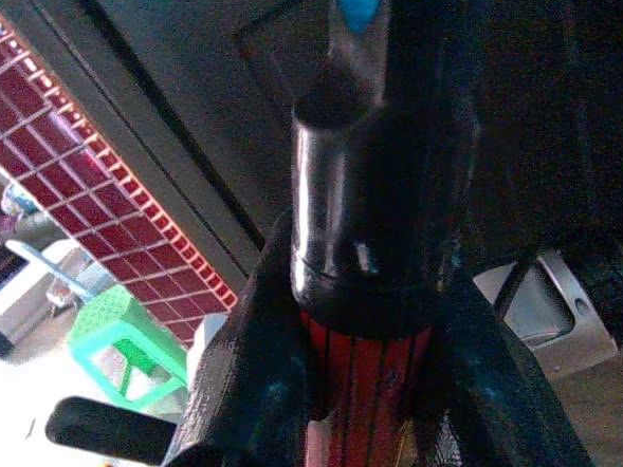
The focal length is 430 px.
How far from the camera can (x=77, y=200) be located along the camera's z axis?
636 mm

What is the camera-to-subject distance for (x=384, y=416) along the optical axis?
71 mm

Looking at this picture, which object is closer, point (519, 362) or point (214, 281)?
point (519, 362)

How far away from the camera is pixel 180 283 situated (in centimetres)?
71.3

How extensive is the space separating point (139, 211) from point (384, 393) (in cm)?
62.5

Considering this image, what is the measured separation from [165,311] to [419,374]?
2.471 feet

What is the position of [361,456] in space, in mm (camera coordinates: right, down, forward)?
(9, 41, 79)

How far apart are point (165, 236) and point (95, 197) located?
111 mm

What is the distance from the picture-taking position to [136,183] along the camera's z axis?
23.91 inches

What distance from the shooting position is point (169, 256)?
0.680 m

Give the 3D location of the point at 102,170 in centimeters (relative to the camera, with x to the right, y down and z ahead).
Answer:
(-28.7, -8.6, 59.8)

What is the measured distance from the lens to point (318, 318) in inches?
2.46

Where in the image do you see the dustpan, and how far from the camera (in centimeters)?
[361, 409], 7.0 centimeters

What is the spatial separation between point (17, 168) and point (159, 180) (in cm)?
20.8

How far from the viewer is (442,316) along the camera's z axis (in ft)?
0.225

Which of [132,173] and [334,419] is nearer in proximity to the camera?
[334,419]

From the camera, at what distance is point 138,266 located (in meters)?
0.702
